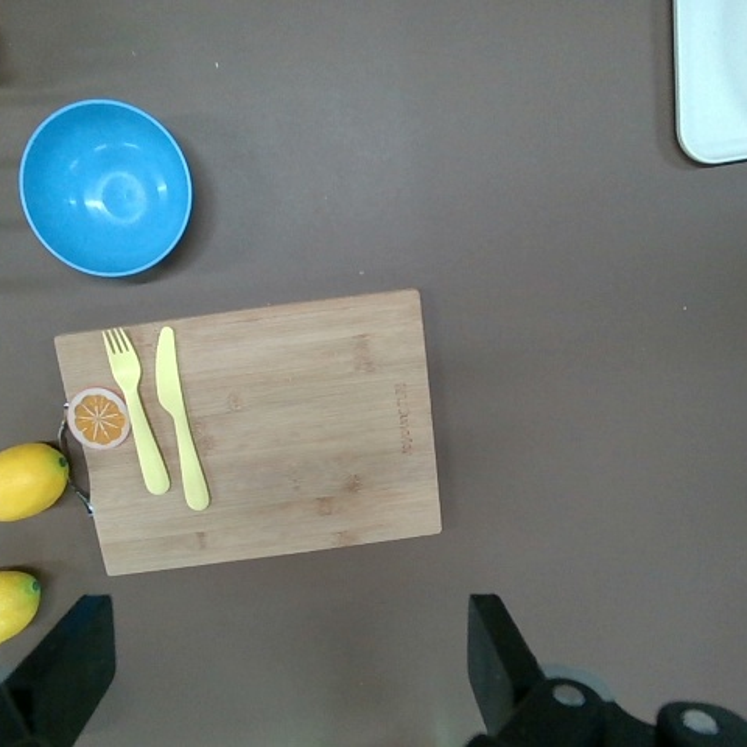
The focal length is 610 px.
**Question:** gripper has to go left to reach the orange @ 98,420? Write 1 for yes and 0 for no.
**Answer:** 1

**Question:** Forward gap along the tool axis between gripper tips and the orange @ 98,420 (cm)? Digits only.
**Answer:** 38.4

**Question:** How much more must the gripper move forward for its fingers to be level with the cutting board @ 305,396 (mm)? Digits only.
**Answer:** 392

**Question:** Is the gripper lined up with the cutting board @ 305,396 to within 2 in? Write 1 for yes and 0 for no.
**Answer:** 1

